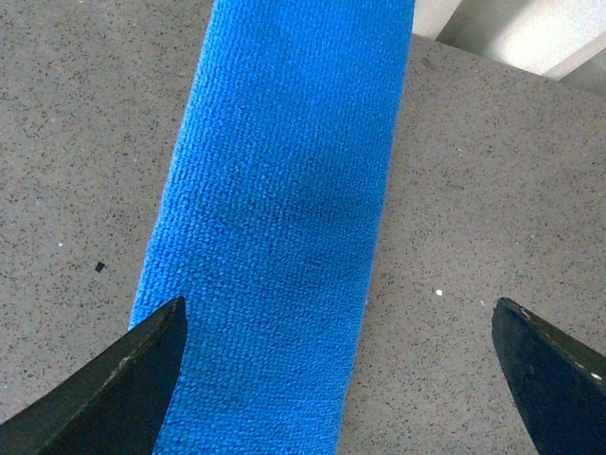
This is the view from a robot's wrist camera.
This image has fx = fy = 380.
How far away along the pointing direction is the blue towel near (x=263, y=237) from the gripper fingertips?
approx. 5.2 cm
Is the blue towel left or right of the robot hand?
left
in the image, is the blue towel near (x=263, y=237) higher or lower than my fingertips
higher
